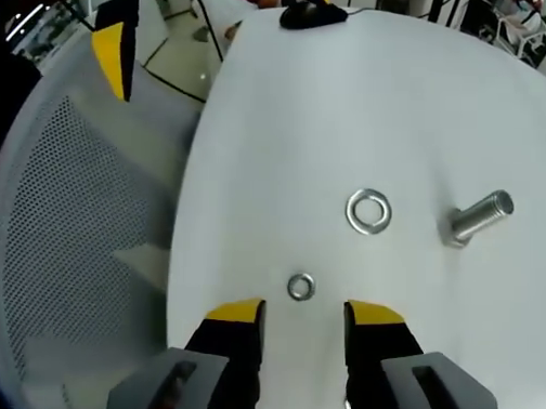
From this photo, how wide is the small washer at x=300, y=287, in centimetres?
1.9cm
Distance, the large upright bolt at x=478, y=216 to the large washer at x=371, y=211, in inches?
3.1in
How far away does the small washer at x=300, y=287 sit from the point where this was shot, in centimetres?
14.7cm
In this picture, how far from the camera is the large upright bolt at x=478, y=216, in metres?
0.112m
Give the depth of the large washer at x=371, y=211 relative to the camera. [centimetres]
16.3cm
